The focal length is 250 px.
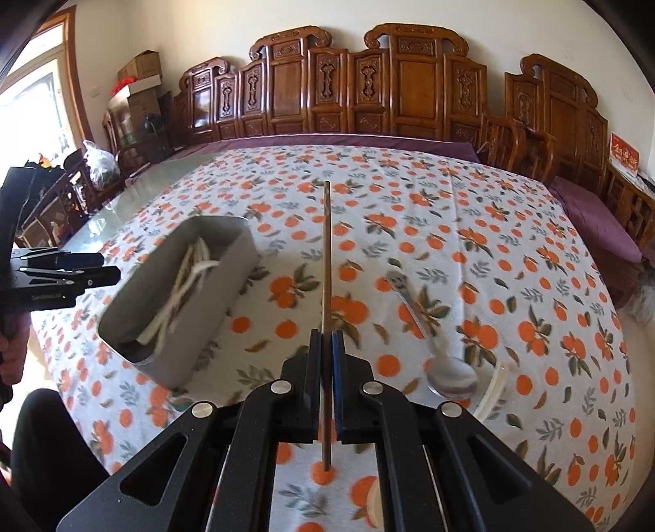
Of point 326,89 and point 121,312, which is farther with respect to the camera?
point 326,89

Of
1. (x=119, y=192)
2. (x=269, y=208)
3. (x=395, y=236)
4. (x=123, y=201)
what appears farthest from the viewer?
(x=119, y=192)

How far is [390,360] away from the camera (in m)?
0.205

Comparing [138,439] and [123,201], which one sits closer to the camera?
[138,439]

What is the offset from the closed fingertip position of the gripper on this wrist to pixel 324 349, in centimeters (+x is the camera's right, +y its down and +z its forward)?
(-0.2, -0.3, -1.9)

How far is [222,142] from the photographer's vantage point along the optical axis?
1.353 meters

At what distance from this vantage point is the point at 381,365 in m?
0.203

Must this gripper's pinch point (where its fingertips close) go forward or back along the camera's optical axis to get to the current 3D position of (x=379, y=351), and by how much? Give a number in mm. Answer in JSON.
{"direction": "forward", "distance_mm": 83}

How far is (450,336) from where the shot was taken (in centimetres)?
21.4

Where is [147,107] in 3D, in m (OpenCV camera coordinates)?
(-1.388, -1.313, 1.245)

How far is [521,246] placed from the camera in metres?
0.291

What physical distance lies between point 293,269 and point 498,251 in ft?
0.904

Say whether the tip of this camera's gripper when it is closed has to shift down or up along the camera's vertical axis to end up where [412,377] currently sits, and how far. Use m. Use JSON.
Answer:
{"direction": "down", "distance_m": 0.048}

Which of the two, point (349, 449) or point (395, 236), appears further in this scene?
point (395, 236)

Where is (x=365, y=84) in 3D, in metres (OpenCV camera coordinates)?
(0.199, -0.961, 0.983)

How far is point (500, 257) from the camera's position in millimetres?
279

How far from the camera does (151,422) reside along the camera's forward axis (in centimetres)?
16.7

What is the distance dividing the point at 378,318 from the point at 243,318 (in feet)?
0.449

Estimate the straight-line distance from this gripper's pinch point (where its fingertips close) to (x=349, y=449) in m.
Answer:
0.097

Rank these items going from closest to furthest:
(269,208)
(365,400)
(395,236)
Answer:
1. (365,400)
2. (395,236)
3. (269,208)

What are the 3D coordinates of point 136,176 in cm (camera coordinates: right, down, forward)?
(-121.5, -63.9, 118.6)

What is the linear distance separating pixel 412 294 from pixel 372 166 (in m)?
0.357

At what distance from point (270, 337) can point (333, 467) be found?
132 mm

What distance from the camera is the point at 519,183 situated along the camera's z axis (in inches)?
17.62

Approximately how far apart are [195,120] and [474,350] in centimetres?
203.6

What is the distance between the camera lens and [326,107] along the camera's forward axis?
1.118m

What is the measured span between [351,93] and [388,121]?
0.795 ft
